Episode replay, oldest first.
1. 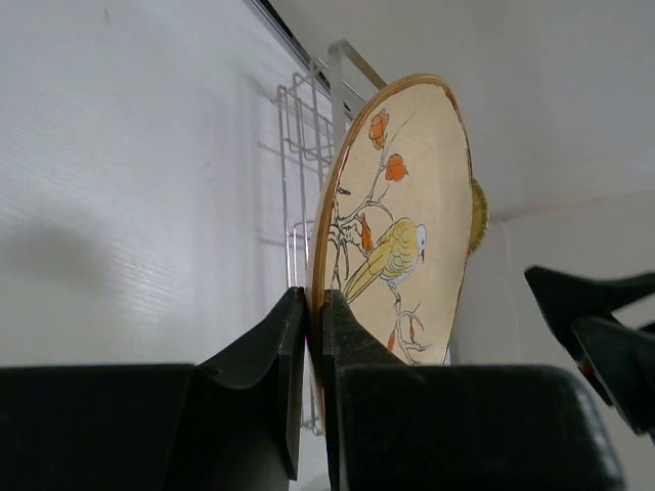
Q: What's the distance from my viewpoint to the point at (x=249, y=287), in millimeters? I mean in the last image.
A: About 392 millimeters.
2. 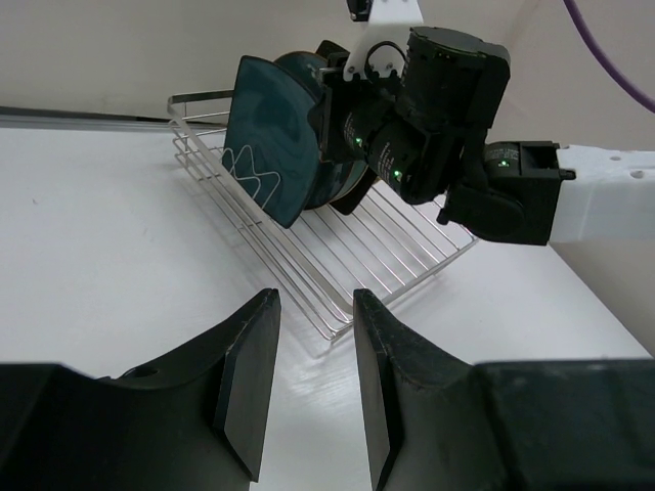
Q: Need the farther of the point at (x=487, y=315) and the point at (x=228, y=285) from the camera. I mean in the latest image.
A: The point at (x=487, y=315).
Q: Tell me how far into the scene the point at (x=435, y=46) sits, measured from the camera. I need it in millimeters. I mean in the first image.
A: About 555 millimeters.
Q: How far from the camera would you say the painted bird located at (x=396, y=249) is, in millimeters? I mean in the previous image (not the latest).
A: About 213 millimeters.
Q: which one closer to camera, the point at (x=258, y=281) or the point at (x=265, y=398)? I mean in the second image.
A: The point at (x=265, y=398).
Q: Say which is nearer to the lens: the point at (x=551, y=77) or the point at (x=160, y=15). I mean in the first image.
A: The point at (x=160, y=15).
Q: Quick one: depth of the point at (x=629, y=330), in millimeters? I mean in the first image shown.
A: About 253 millimeters.
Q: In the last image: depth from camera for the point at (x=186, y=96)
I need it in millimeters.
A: About 567 millimeters.
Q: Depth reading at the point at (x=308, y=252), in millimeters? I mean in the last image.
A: About 585 millimeters.
